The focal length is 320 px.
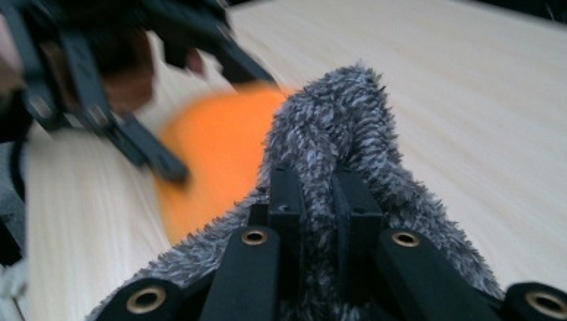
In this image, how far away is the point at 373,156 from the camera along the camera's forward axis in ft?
0.31

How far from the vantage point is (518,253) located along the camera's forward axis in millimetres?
192

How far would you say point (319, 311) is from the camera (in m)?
0.08

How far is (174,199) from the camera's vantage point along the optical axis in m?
0.14

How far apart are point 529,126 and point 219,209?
0.28m

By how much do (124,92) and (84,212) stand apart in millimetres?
106

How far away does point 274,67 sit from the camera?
383 millimetres

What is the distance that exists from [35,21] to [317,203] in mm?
164

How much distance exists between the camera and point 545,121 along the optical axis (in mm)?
276

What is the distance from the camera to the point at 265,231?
0.07 m

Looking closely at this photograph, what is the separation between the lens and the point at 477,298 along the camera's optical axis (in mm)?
52

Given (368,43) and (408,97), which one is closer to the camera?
(408,97)

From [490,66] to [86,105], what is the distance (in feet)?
1.26

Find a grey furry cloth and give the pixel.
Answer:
(349, 126)

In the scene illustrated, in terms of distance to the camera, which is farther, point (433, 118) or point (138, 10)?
point (433, 118)

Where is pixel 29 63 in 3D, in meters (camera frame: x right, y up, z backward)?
(-0.113, 0.043, -0.140)

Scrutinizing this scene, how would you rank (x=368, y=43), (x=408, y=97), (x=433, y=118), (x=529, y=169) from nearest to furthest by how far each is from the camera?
(x=529, y=169)
(x=433, y=118)
(x=408, y=97)
(x=368, y=43)

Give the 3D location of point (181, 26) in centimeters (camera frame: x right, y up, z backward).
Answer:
(-5.5, 7.2, -17.1)
